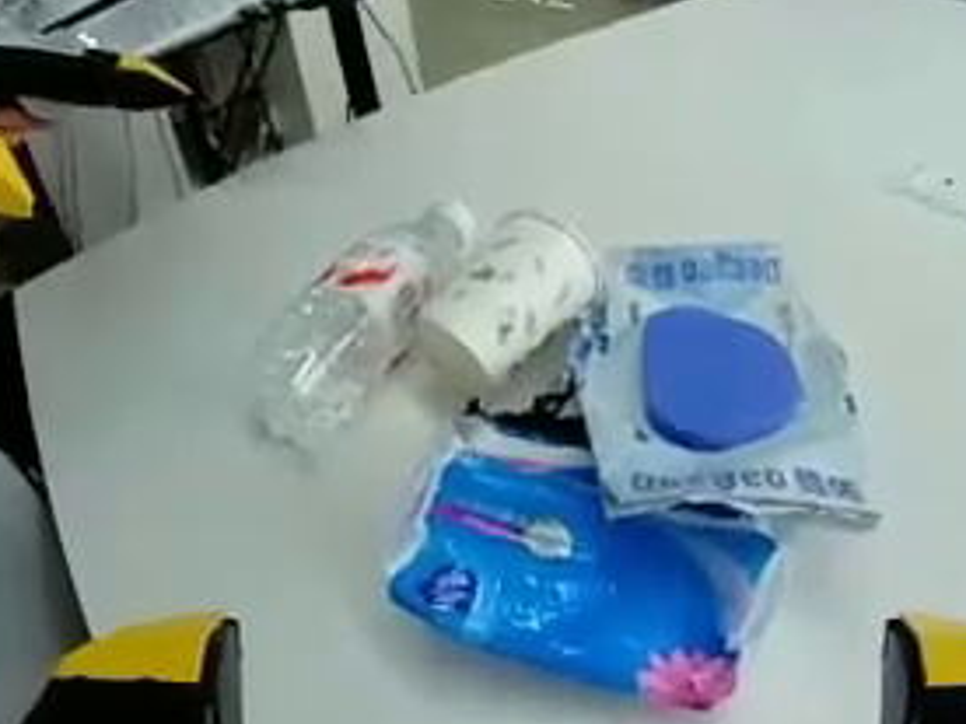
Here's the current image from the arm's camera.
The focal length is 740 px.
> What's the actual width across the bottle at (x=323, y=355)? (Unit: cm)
Just about 5.9 cm.
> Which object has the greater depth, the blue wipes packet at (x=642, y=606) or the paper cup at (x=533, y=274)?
That would be the paper cup.
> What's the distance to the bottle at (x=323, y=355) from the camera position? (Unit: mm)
352 mm or so.
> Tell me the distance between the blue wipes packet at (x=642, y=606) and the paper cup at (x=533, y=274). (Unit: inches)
The distance is about 6.7 in.
